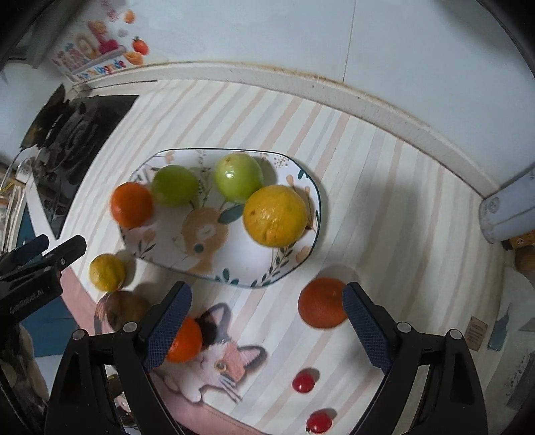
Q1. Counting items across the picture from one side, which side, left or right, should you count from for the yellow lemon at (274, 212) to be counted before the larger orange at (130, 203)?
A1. Right.

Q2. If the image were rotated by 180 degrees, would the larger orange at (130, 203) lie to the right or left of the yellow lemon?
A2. Right.

